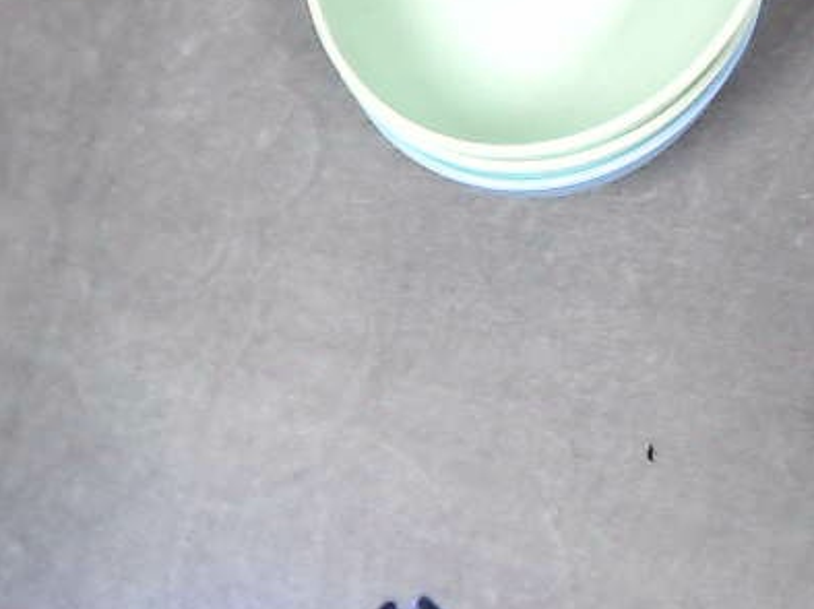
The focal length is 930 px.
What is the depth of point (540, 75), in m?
0.347
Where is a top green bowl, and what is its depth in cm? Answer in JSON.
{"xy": [482, 54], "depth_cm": 35.2}
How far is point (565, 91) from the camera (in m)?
0.344
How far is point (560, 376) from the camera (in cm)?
33.8
